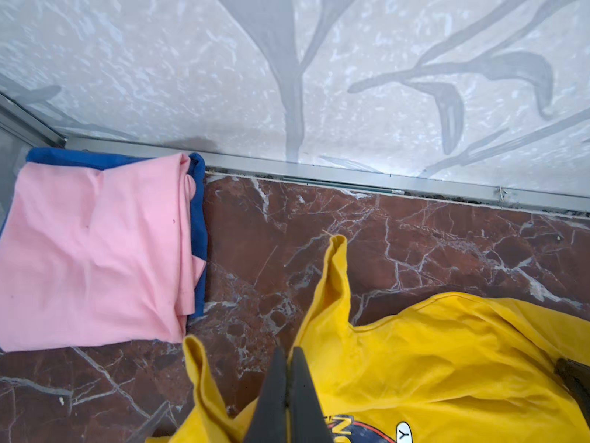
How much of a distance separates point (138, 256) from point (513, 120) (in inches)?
17.45

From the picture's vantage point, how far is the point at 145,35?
0.736 ft

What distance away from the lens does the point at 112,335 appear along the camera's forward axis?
0.886ft

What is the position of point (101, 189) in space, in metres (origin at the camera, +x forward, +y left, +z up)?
(0.307, 0.246, 0.037)

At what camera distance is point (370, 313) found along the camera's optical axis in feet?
1.041

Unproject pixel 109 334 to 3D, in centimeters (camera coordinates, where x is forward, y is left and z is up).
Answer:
(27.0, 20.6, -11.7)

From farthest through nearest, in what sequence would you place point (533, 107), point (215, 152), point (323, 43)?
point (215, 152) > point (533, 107) > point (323, 43)

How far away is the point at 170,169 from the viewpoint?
294mm

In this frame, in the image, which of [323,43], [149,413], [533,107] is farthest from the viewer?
[149,413]

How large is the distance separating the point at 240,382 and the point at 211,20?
0.347 m

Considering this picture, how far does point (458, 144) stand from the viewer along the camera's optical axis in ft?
1.040

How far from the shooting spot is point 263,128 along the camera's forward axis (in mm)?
330

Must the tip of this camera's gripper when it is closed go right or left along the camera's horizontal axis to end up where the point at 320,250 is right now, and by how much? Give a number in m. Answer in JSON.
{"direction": "right", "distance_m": 0.037}

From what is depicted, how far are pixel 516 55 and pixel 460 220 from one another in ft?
0.645

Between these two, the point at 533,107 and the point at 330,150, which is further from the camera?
the point at 330,150

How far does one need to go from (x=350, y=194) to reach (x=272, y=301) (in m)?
0.176

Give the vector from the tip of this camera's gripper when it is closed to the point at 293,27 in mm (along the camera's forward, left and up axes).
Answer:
(113, -2, 202)

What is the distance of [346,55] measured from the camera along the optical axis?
225 mm

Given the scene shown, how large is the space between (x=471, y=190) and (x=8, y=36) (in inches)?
23.08

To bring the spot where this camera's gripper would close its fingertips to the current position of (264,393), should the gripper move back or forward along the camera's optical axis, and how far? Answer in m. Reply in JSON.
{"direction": "back", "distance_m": 0.023}

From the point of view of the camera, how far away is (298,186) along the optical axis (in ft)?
1.187

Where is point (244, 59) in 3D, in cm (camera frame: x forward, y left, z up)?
(23.9, 5.0, 14.6)

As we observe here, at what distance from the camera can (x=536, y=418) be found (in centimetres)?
28.4

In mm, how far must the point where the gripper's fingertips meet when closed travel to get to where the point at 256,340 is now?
233

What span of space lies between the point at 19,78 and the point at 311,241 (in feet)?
1.316

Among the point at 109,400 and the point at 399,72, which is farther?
the point at 109,400

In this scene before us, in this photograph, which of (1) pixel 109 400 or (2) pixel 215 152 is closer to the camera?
(1) pixel 109 400
